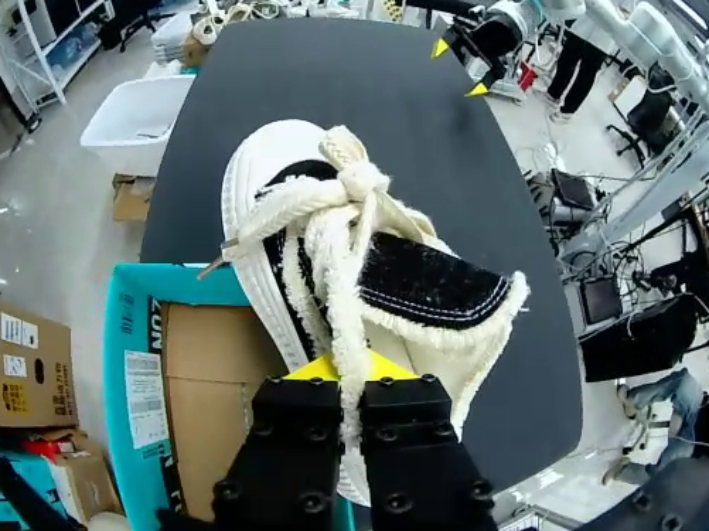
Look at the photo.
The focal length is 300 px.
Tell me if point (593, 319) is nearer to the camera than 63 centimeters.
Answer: nope
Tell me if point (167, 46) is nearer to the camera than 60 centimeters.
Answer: nope
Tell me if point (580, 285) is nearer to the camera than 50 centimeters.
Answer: nope
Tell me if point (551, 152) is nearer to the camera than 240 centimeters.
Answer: yep
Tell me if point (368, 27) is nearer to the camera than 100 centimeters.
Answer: yep
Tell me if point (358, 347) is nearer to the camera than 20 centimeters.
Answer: yep
